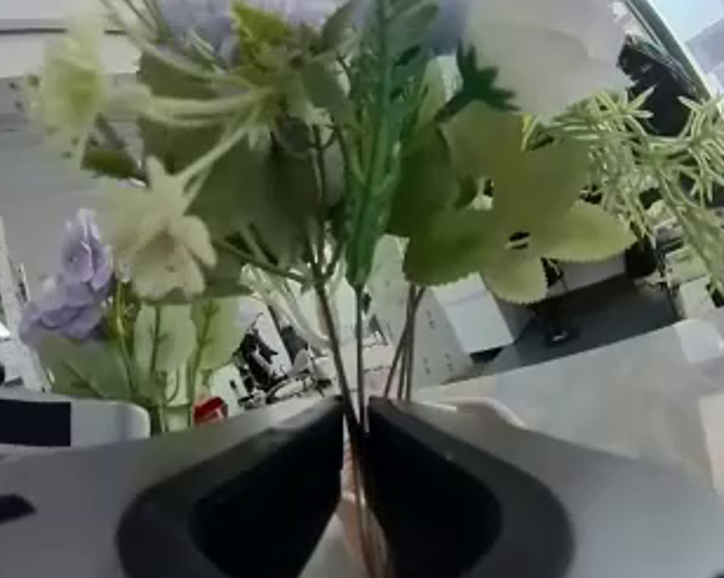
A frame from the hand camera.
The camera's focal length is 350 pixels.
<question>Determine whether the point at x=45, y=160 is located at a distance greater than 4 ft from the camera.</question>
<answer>yes</answer>
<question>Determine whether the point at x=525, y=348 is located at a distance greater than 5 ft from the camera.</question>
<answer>yes</answer>
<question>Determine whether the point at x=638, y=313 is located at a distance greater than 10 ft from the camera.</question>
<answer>no</answer>
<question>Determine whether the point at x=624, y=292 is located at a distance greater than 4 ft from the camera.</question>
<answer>yes</answer>
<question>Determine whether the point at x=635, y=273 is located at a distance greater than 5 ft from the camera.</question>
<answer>yes</answer>
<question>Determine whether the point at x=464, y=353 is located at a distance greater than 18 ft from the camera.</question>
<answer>no</answer>
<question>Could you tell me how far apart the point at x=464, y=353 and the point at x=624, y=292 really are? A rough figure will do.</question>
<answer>around 5 ft</answer>
